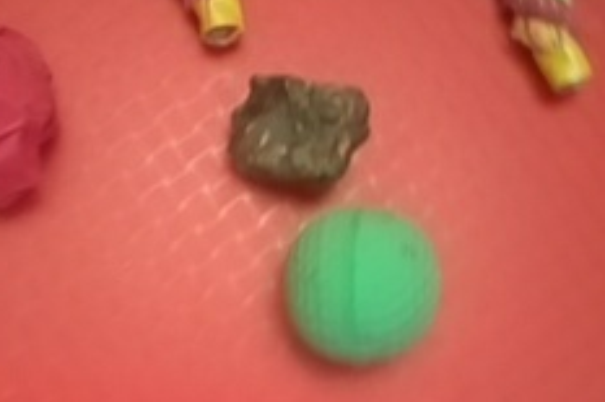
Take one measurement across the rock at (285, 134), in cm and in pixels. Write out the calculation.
Actual size ≈ 3.4 cm
Opposite edges: (232, 125), (360, 148)
Size in the image = sqrt((360 - 232)^2 + (148 - 125)^2) = 130 px
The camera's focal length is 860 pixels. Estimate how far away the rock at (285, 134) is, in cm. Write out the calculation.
Depth = focal length * actual size / size in the image = 860 * 3.4 / 130 = 22.5 cm
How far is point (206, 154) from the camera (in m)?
0.243
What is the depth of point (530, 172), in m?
0.247
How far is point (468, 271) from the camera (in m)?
0.242
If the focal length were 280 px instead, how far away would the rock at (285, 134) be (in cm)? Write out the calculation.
Depth = focal length * actual size / size in the image = 280 * 3.4 / 130 = 7.3 cm
